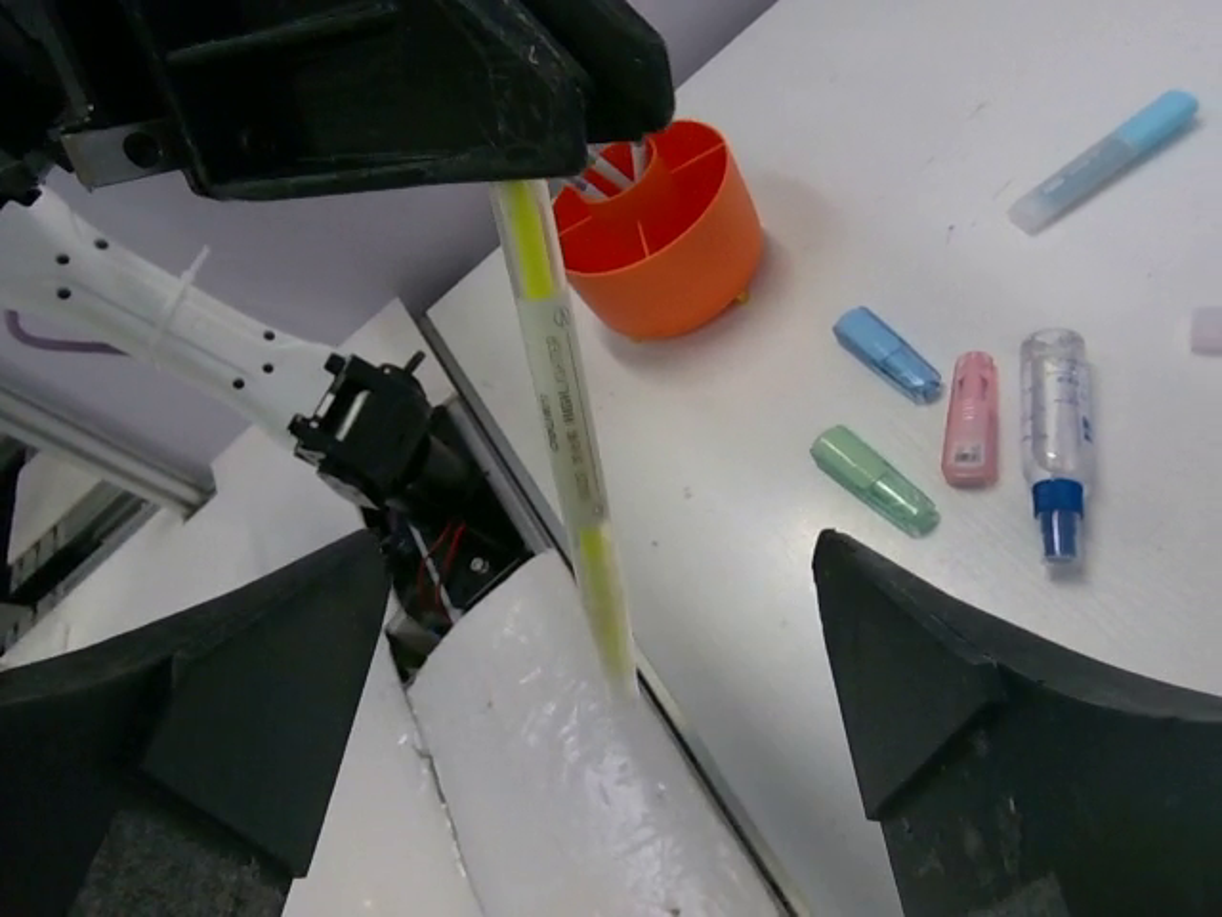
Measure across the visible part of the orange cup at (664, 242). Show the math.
Physical size ≈ 10.8 cm
Opposite edges: (633, 184), (708, 322)
Size in pixels = √((708 - 633)² + (322 - 184)²) = 157 px
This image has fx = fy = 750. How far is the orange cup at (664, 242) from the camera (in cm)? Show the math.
Depth = focal length × physical size / size in pixels = 750 × 10.8 / 157 = 51.6 cm
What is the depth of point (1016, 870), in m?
0.07
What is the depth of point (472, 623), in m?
0.52
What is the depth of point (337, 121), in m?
0.13
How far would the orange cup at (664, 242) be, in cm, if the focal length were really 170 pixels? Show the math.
Depth = focal length × physical size / size in pixels = 170 × 10.8 / 157 = 11.7 cm
